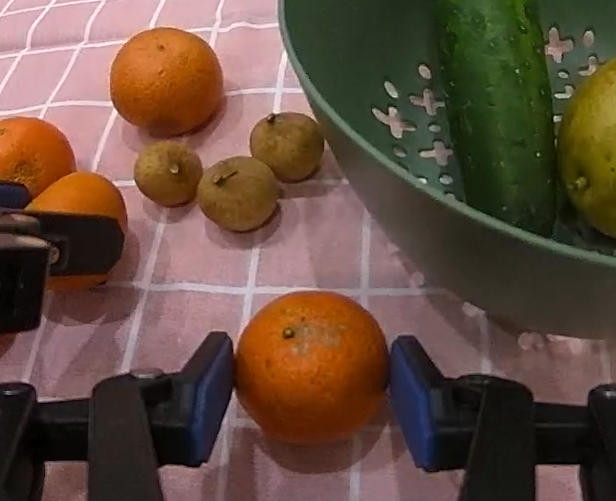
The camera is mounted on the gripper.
Tell me how far into the scene the point at column 146, row 182 sits, measured from the camera. Use a full sentence.
Measured from the camera, the point at column 146, row 182 is 219 mm away.

Check whether the distance from the camera to the point at column 157, row 231 is below 300 mm.
Yes.

Compare the point at column 566, row 259 with the green colander seen at column 572, row 308: which one is closer to the camera? Use a full sentence.
Between the point at column 566, row 259 and the green colander seen at column 572, row 308, the one that comes first in depth is the point at column 566, row 259.

Locate the cucumber with one point.
column 485, row 34

